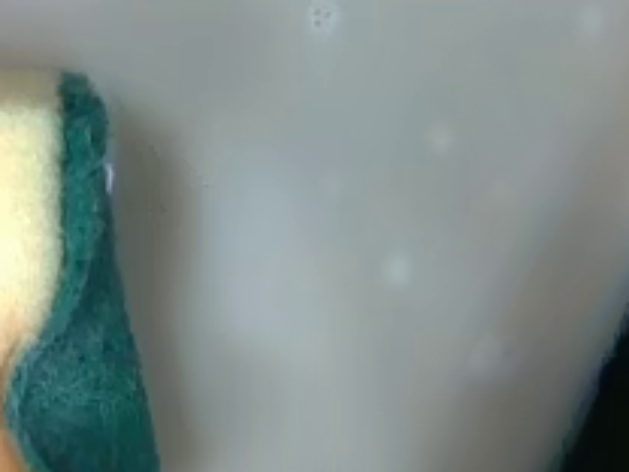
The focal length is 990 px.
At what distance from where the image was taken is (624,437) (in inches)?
8.54

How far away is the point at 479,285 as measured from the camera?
0.22 m

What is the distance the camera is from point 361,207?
0.682 feet

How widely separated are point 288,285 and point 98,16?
0.210 ft

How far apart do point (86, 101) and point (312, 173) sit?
6.1 cm

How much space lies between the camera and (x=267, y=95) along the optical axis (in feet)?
0.65

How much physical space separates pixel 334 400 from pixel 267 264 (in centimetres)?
3.4

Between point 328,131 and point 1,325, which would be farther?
point 328,131

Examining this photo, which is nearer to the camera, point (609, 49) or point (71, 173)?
point (71, 173)

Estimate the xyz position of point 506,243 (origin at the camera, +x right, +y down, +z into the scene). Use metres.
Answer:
(0.043, 0.002, 0.217)

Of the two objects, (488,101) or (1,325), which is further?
(488,101)

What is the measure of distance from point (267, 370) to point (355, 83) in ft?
0.21

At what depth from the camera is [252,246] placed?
204mm

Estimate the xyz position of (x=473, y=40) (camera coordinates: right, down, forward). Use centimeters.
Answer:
(3.4, -4.1, 20.6)

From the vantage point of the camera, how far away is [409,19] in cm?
20.2

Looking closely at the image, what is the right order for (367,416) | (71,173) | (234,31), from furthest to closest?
(367,416), (234,31), (71,173)

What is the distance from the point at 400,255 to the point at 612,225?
2.02 inches

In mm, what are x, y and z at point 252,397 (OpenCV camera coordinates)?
(-13, 35, 211)

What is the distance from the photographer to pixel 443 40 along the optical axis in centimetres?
20.5

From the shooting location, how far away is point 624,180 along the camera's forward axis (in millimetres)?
220

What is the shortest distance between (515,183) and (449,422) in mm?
57

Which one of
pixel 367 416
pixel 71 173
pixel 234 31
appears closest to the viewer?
pixel 71 173

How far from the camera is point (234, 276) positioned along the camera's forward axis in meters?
0.20
